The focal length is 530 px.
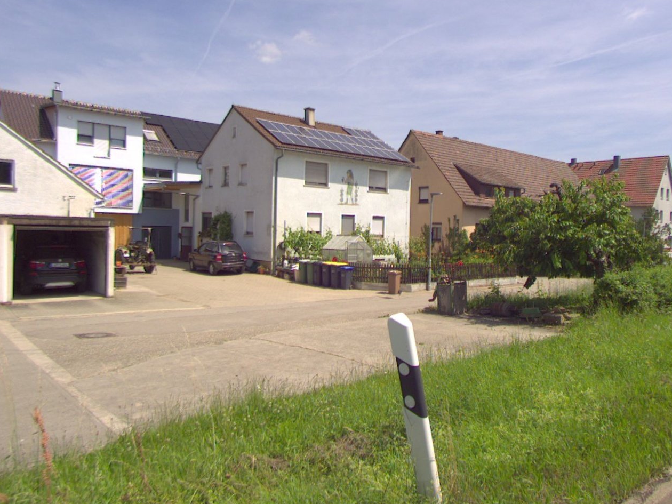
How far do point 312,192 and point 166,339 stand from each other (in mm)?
19321

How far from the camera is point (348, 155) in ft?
100

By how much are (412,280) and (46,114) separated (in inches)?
1028

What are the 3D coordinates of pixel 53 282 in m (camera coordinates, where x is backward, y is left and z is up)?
(-17.02, 8.96, -0.94)

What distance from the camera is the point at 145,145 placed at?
3615cm

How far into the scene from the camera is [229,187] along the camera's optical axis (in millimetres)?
31570

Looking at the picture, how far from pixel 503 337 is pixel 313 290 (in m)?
11.9

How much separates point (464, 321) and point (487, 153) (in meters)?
36.0

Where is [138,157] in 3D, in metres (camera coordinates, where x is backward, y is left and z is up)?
(-35.01, 12.93, 6.00)

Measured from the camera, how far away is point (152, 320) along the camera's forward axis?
45.1 feet

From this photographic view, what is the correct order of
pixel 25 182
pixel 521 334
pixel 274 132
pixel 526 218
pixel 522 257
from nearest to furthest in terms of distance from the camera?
1. pixel 521 334
2. pixel 526 218
3. pixel 522 257
4. pixel 25 182
5. pixel 274 132

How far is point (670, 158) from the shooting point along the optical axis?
60810mm

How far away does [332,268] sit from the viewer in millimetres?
23329

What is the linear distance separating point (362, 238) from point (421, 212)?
10837 millimetres

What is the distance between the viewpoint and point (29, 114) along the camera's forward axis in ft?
109

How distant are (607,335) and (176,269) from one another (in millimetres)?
25396

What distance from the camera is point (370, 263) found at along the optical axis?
89.8 ft

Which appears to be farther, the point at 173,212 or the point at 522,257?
the point at 173,212

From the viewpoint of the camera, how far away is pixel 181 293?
789 inches

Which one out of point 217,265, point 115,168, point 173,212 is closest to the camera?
point 217,265

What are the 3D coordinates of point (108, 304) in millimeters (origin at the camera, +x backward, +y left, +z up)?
(-16164, 6847, -1519)

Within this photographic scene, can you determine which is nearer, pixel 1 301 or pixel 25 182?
pixel 1 301

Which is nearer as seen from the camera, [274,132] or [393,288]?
[393,288]
